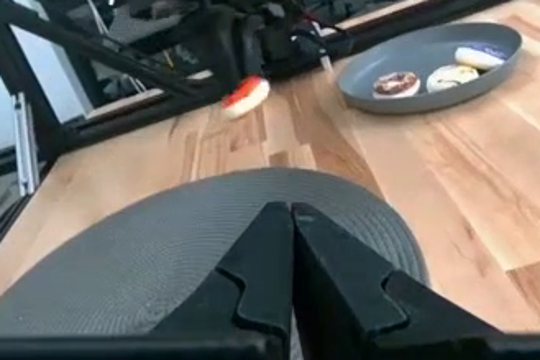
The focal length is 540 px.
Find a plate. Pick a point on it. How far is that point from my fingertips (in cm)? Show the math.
Where the fingertips would meet: pixel (294, 224), depth ≈ 10.9 cm
Plate: pixel (422, 48), depth ≈ 64.1 cm
Ahead = object depth - fingertip depth = 64.1 - 10.9 = 53.2 cm
Right of the fingertips ≈ 20.5 cm
Down from the fingertips ≈ -12.0 cm
Distance = √(ahead² + right² + down²) = √(53.2² + 20.5² + (-12.0)²) = 58.3 cm
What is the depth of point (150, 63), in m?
0.78
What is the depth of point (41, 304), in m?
0.44
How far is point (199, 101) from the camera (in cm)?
75.7
